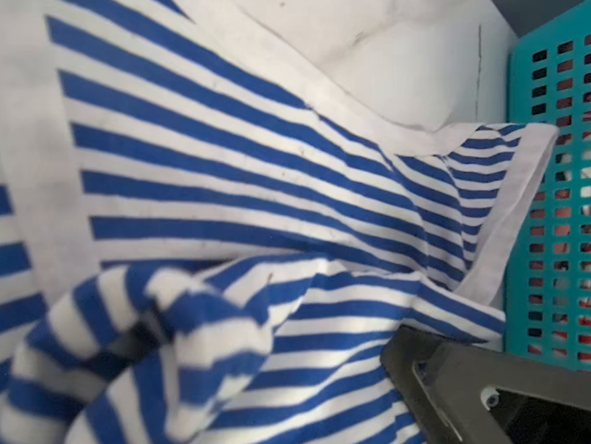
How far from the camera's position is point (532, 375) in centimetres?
17.5

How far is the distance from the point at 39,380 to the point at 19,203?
0.105ft

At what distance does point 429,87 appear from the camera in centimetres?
25.0

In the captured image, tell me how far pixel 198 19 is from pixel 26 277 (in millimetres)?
80

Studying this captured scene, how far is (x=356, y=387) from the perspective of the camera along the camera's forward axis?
0.160 meters

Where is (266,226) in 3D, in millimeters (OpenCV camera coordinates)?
(-10, 1, 136)

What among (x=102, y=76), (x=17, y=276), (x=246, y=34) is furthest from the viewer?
(x=246, y=34)

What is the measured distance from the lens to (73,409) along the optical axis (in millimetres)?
75

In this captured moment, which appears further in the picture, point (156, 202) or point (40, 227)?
point (156, 202)

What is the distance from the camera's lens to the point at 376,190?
0.631 ft

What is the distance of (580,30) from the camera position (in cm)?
32.4

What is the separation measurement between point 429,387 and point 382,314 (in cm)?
3.0

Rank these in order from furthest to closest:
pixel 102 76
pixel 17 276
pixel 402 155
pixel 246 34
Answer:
pixel 402 155 > pixel 246 34 > pixel 102 76 > pixel 17 276

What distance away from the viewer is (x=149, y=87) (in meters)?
0.108

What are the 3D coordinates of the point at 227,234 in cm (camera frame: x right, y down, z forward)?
(-1.9, 0.3, 12.3)

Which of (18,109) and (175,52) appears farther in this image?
(175,52)

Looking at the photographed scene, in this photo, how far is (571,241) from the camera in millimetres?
316

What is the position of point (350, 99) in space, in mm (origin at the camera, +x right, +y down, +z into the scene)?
(18, -43, 184)

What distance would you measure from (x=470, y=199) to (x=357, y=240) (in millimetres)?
105

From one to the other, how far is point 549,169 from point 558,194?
1.6 centimetres

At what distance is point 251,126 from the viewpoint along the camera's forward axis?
13.7 centimetres

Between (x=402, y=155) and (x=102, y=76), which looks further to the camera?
(x=402, y=155)

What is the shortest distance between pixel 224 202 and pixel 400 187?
10.6cm
